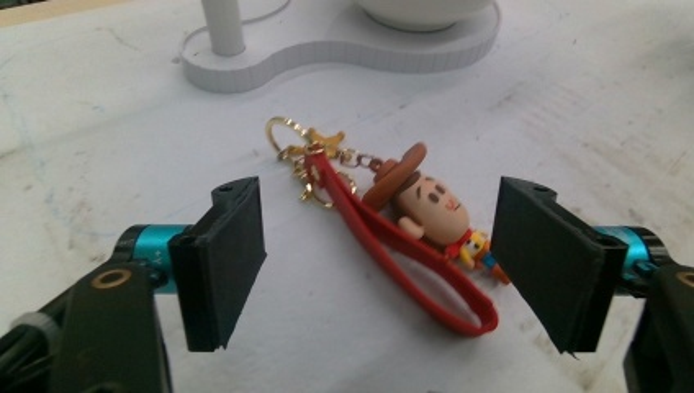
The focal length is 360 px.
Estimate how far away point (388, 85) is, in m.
0.233
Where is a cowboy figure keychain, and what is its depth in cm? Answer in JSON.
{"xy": [429, 233], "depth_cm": 15.0}
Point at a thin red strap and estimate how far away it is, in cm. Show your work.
Location: (374, 230)
Edge pixels: (305, 162), (488, 331)
Size in pixels = √((488 - 305)² + (331 - 162)²) = 249 px
Real size ≈ 10.6 cm
Depth = focal length × real size / size in pixels = 360 × 10.6 / 249 = 15.3 cm
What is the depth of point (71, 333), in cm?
5.2
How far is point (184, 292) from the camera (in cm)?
7.3
